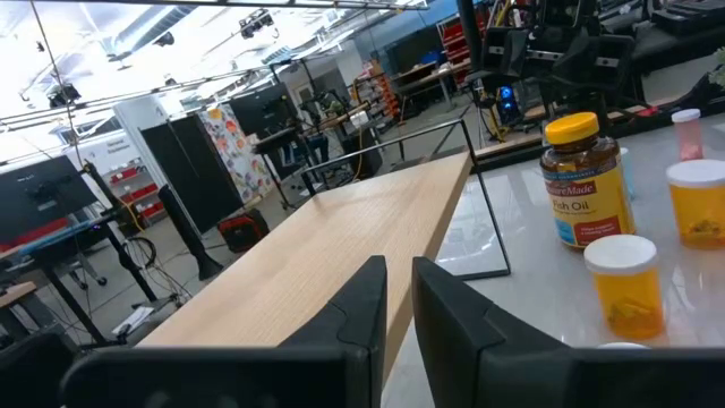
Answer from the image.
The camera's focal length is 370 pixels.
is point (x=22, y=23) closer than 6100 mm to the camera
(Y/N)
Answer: Y
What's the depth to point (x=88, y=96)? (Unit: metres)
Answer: approx. 3.644 m
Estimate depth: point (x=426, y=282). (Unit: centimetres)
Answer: approx. 8.5 cm
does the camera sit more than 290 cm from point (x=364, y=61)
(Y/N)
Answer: Y
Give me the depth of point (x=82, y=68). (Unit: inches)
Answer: approx. 140.9 in
